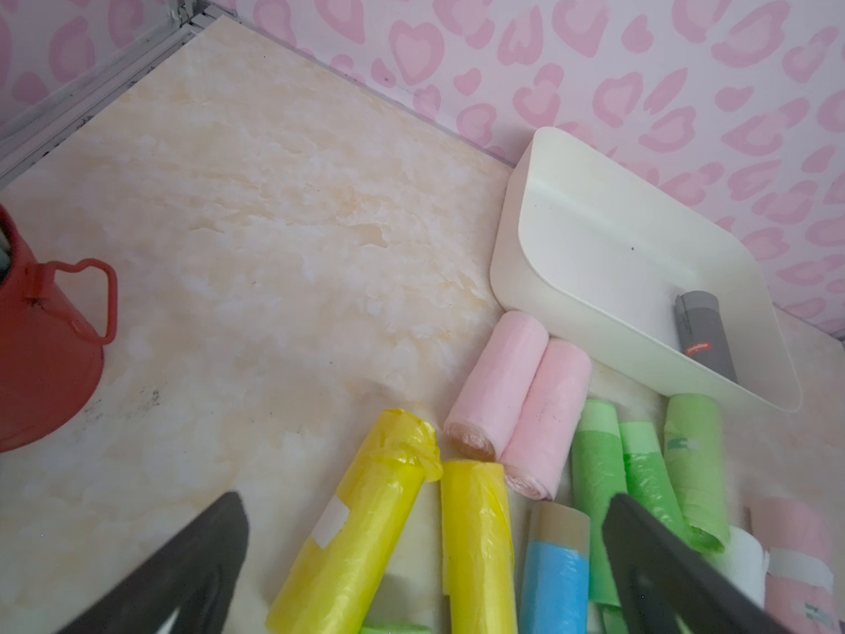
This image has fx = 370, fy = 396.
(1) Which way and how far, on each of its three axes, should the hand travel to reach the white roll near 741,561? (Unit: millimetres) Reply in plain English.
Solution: 267 mm right, 233 mm down and 122 mm forward to reach the white roll near 741,561.
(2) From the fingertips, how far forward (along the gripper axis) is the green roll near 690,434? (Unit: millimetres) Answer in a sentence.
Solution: It's 208 mm.
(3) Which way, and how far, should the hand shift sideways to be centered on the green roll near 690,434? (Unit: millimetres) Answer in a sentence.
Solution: My estimate is 263 mm right.
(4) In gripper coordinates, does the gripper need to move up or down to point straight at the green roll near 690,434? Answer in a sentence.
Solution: For pointing at the green roll near 690,434, the required vertical shift in the tool frame is down.
